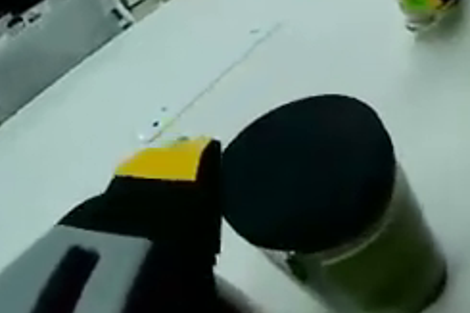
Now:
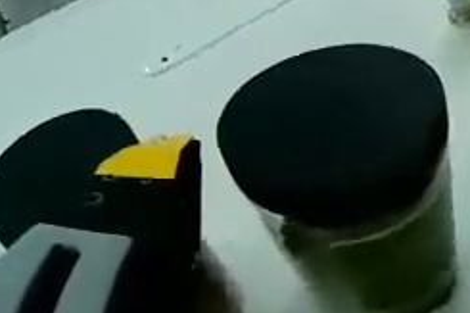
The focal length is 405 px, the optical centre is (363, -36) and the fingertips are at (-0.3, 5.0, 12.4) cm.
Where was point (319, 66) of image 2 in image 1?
[287, 116]
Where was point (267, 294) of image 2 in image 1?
out of view
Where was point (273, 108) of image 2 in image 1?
[257, 162]
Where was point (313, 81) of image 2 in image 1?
[284, 132]
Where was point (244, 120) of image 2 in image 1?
[235, 176]
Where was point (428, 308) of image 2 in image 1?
[423, 304]
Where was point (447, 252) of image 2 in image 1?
[429, 253]
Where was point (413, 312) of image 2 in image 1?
[411, 309]
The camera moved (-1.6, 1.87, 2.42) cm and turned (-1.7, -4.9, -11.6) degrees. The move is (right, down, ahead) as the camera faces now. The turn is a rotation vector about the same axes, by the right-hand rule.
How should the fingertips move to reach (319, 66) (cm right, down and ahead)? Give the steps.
Match in image 1: (287, 116)
Lens distortion: too large to triangulate
Depth by eye: about 16.3 cm
Right of the camera = (x - centre x) * depth / focal length = (319 - 363) * 16.3 / 405 = -1.8 cm
Down from the camera = (y - centre y) * depth / focal length = (66 - (-36)) * 16.3 / 405 = 4.1 cm
From the fingertips = (right, down, depth) - fingertips = (-1.8, 4.1, 16.3) - (-0.3, 5.0, 12.4) = (-1.5, -0.9, 3.9) cm
Would closing now pinch that exact spot? no
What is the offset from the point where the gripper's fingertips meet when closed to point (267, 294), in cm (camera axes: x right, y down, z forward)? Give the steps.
Match in image 1: out of view, so can't triangulate
Depth by eye: about 16.0 cm
Right of the camera: about -5.2 cm
Down from the camera: about 17.8 cm
From the fingertips = (right, down, depth) - fingertips = (-5.2, 17.8, 16.0) - (-0.3, 5.0, 12.4) = (-4.9, 12.8, 3.6) cm
Would closing now pinch that exact spot? no
